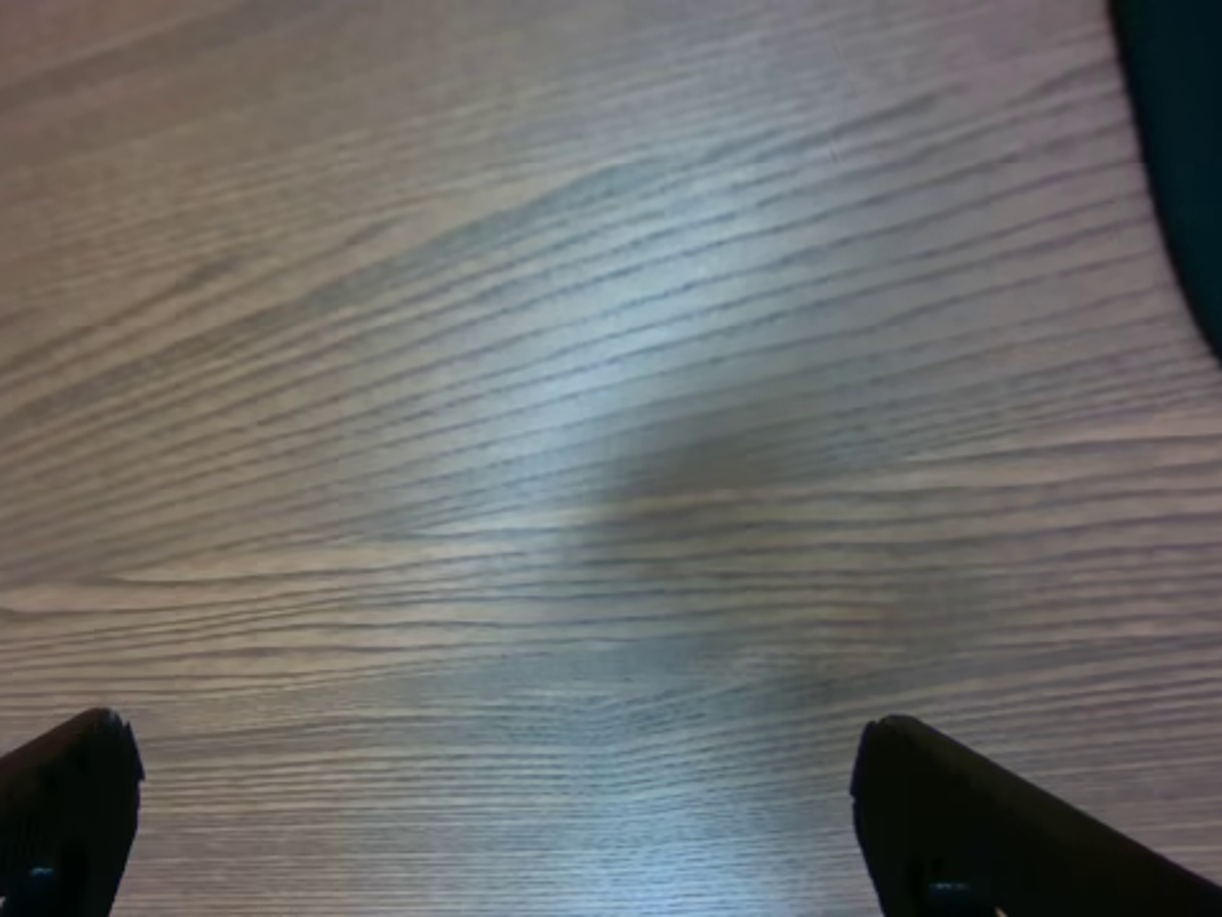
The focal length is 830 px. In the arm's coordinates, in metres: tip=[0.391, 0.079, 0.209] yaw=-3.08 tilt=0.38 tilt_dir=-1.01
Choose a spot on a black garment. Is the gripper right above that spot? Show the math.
Black garment: at (1218, 52)
Going straight down, the gripper lands at: (606, 497)
Gap right in the image: about 0.180 m
Gap up in the image: about 0.144 m
Image right, in the arm's axes = (cos(yaw), sin(yaw)) = (cos(-3.08), sin(-3.08)) = (-0.998, -0.062)
Image up, in the arm's axes = (-sin(yaw), cos(yaw)) = (0.062, -0.998)
Move = gap right * image right + gap up * image up = 0.180 * (-0.998, -0.062) + 0.144 * (0.062, -0.998) = (-0.171, -0.155) m
Goal = tip + move = (0.391, 0.079) + (-0.171, -0.155) = (0.220, -0.076) m
Length of the move = sqrt((-0.171)^2 + (-0.155)^2) = 0.231 m
Lined up (within 0.02 m)? 0.231 >= 0.02, so no
